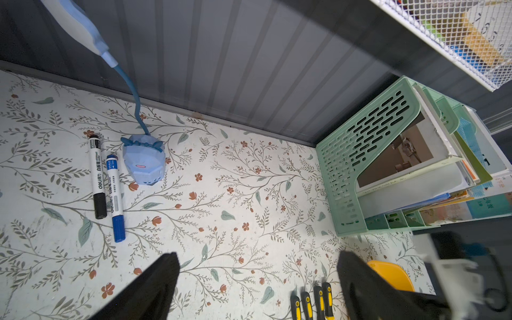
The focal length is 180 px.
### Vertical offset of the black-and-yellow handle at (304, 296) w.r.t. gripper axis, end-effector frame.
0.304 m down

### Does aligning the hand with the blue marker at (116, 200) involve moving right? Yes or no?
no

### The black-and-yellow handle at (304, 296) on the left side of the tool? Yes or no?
no

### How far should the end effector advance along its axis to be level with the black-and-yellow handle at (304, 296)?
about 0.144 m

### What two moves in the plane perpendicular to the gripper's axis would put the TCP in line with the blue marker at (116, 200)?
0.229 m left and 0.101 m down

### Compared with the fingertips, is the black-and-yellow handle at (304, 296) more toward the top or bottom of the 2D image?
bottom

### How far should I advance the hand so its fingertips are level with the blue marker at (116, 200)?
about 0.172 m

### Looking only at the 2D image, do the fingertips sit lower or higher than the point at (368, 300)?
higher

